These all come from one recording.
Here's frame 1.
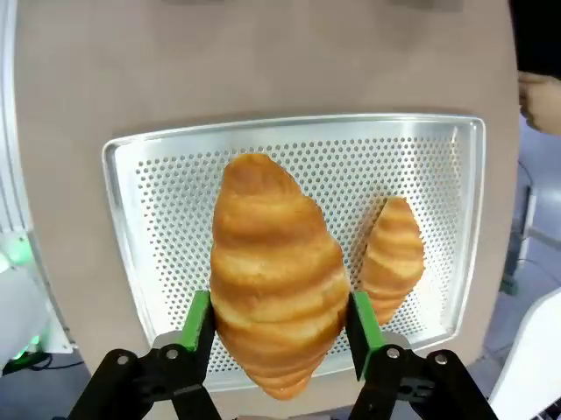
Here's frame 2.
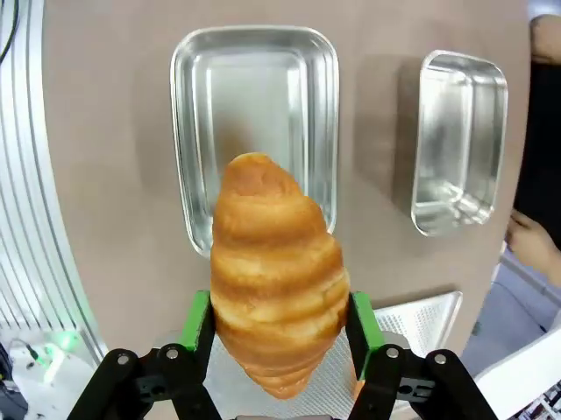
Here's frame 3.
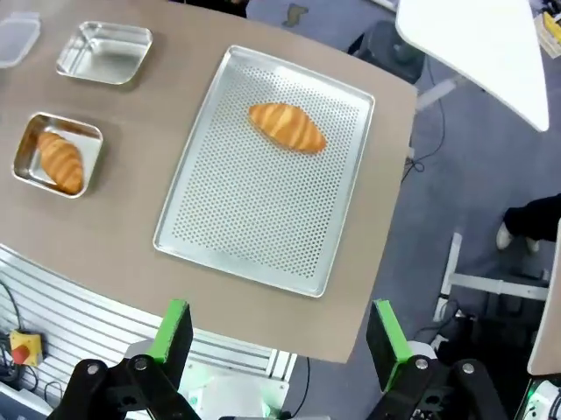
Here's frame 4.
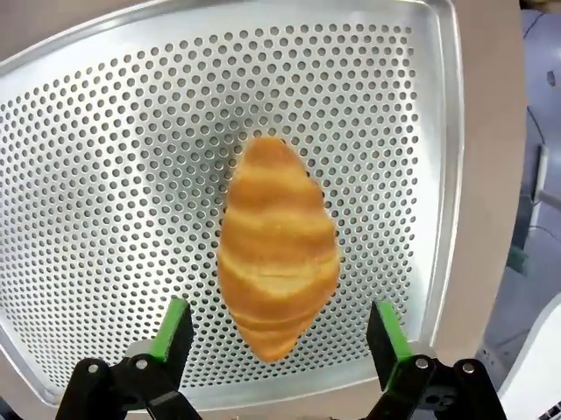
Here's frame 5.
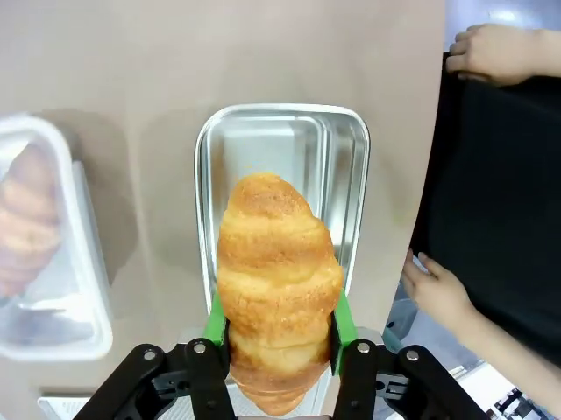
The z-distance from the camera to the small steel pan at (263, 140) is 26 cm.
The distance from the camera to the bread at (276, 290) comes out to 11 cm.
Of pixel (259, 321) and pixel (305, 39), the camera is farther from pixel (305, 39).
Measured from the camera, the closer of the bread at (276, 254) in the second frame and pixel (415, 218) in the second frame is the bread at (276, 254) in the second frame.
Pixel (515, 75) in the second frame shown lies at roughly 32 cm from the camera.
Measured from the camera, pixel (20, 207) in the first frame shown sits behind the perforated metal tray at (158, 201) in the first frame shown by 10 cm.
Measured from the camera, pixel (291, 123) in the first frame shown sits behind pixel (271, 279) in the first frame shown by 17 cm.
